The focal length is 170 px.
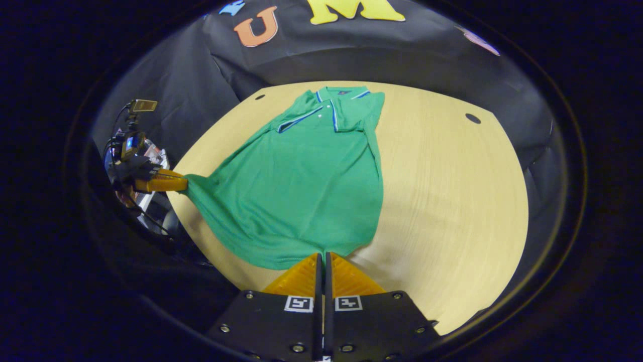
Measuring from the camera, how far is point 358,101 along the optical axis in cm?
38.8

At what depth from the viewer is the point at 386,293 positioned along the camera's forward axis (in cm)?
6.3

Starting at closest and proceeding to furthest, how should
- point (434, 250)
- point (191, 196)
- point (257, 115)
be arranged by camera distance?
point (434, 250) < point (191, 196) < point (257, 115)

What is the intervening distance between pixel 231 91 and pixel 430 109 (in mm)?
1057

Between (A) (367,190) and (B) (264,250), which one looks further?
(A) (367,190)

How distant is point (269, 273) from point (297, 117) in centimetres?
39.3

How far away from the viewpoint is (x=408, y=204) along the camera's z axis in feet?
0.682

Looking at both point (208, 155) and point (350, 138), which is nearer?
point (350, 138)

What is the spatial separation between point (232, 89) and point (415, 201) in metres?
1.155

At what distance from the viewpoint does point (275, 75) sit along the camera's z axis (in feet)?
1.995

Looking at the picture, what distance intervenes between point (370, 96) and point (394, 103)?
75 mm

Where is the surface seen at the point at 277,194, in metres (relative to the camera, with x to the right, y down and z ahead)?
(-0.077, 0.018, 0.267)

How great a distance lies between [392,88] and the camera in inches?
16.77

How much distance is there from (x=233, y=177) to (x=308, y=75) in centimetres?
60.5

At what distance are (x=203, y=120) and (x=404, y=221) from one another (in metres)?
1.136

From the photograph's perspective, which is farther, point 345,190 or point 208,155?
point 208,155

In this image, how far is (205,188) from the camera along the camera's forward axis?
10.24 inches

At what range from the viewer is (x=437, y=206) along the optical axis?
0.193m

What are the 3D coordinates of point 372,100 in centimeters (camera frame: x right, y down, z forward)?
(14.1, -26.8, 37.7)

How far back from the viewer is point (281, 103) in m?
0.505

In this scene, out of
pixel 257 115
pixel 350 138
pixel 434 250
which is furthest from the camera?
pixel 257 115

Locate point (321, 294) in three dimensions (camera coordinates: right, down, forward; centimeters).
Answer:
(0.0, 7.4, 7.5)

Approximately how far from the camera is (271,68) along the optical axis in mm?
564
